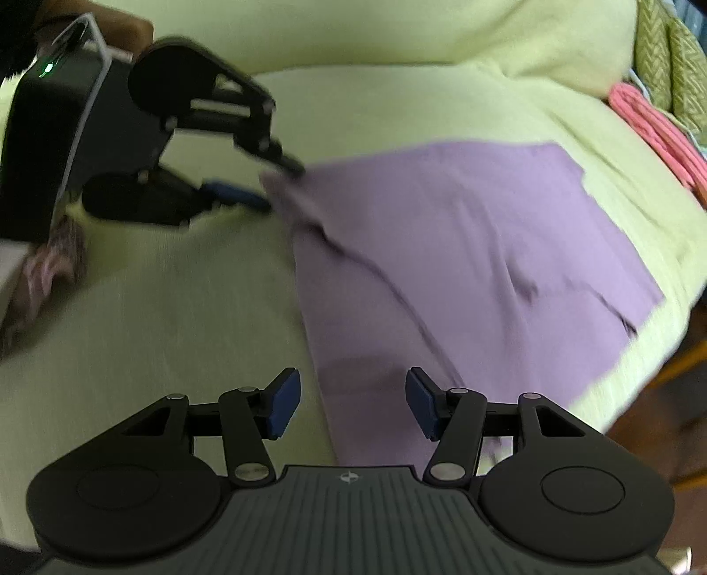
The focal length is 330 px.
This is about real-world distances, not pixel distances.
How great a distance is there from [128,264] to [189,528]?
0.247 meters

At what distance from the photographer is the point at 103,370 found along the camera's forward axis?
0.177m

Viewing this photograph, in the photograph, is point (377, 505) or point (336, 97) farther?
point (336, 97)

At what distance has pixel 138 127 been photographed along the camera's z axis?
114mm

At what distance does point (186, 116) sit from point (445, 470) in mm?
175

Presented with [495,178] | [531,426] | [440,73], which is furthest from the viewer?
[440,73]

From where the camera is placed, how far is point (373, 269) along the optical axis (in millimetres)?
228

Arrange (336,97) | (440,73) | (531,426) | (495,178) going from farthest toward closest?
1. (440,73)
2. (336,97)
3. (495,178)
4. (531,426)

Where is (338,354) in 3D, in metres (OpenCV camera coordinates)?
(-0.009, 0.031, 0.198)

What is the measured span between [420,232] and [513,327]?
0.101 metres

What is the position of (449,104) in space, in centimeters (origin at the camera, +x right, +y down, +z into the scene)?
(13.8, -28.2, 39.5)

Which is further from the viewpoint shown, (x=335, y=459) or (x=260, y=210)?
(x=260, y=210)

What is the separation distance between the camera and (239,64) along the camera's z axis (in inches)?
14.37

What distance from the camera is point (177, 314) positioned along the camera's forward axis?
20.8 centimetres

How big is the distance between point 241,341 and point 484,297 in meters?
0.173

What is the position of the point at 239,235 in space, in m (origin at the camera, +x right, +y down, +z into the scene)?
(-0.089, -0.053, 0.243)

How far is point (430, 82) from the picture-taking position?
43.4 cm

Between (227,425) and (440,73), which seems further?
(440,73)

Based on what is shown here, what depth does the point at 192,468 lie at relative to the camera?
0.177 ft

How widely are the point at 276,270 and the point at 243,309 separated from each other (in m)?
0.038

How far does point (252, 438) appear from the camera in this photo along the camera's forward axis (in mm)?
69

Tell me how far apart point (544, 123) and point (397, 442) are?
538 millimetres

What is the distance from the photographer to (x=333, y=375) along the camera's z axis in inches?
7.53
